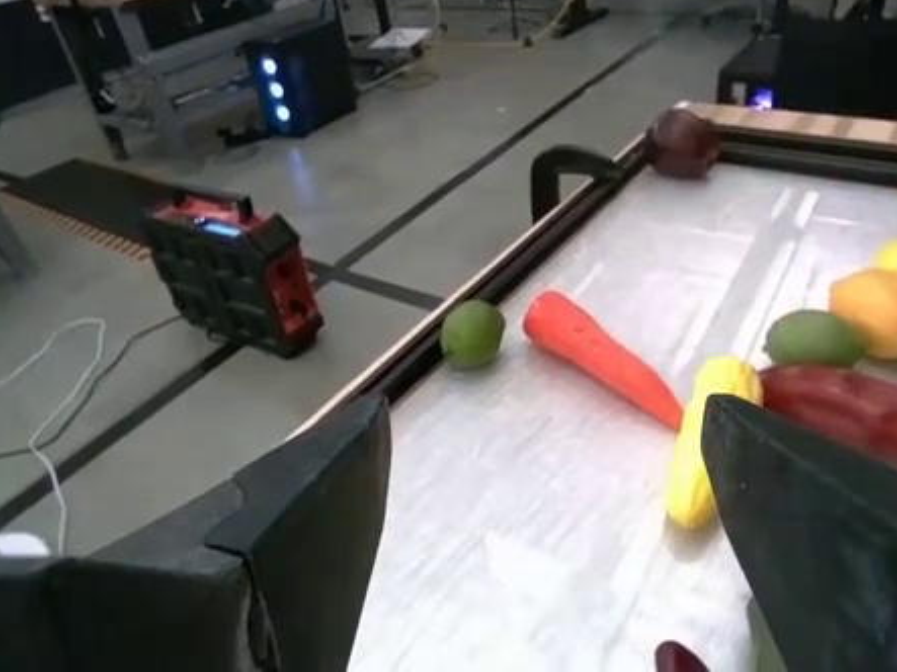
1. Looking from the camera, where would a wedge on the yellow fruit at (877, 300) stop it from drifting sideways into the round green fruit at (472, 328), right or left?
Left
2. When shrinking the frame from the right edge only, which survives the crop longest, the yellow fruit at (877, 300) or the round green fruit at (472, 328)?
The round green fruit
